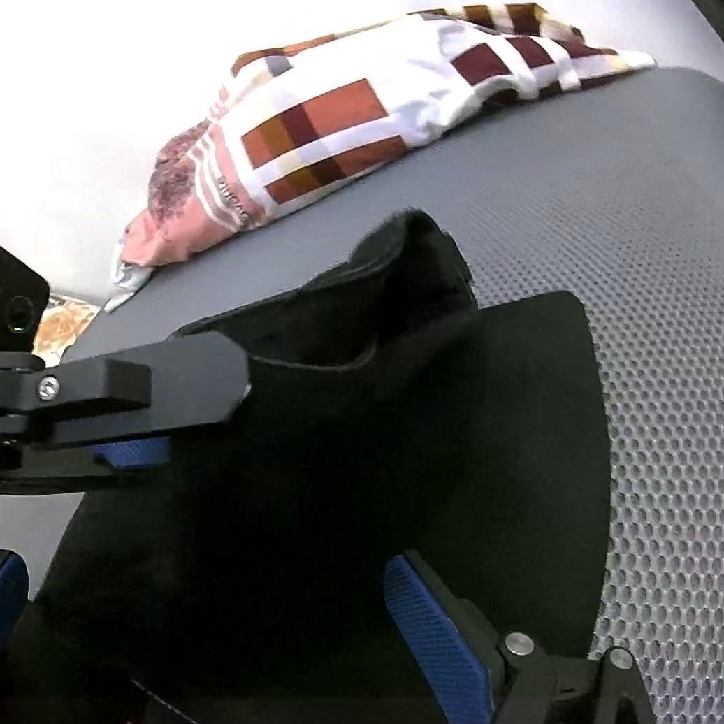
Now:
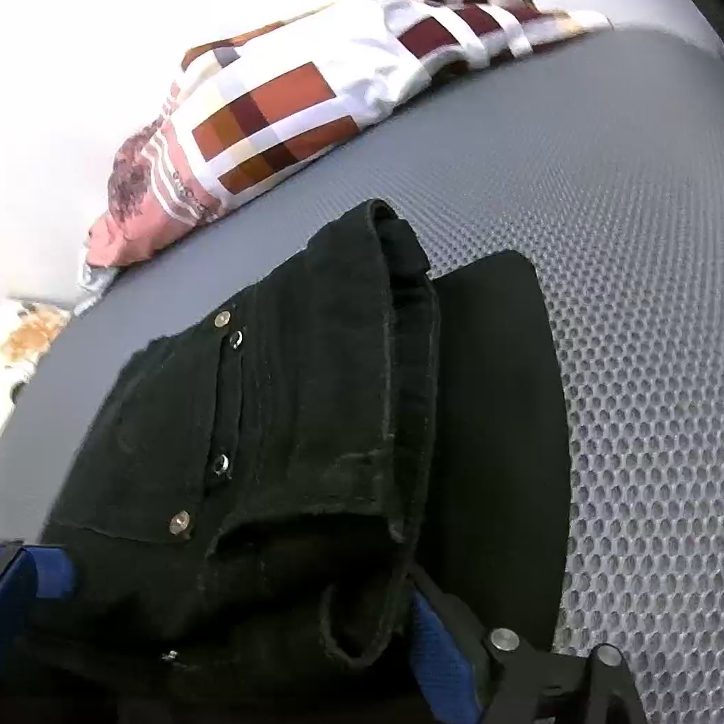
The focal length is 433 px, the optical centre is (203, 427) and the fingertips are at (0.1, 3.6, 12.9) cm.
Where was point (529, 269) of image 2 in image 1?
[579, 308]
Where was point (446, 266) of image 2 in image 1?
[498, 298]
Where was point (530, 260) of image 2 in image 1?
[580, 299]
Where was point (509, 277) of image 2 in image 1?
[559, 314]
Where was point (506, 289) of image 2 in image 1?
[555, 324]
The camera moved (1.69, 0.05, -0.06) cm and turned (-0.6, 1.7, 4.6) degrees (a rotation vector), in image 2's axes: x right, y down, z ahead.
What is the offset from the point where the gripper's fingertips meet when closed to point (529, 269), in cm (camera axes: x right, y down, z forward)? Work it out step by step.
Match in image 1: (579, 308)
Lens distortion: too large to triangulate
Depth by eye ≈ 12.9 cm
Right of the camera ≈ 13.2 cm
Down from the camera ≈ -6.4 cm
From the fingertips = (right, down, depth) - fingertips = (13.2, -6.4, 12.9) - (0.1, 3.6, 12.9) = (13.1, -10.0, 0.0) cm
Would closing now pinch that exact spot? no
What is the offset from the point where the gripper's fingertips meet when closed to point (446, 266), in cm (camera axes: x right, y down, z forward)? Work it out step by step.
Match in image 1: (498, 298)
Lens distortion: too large to triangulate
Depth by eye ≈ 18.0 cm
Right of the camera ≈ 12.1 cm
Down from the camera ≈ -8.0 cm
From the fingertips = (right, down, depth) - fingertips = (12.1, -8.0, 18.0) - (0.1, 3.6, 12.9) = (12.0, -11.6, 5.1) cm
Would closing now pinch that exact spot? no
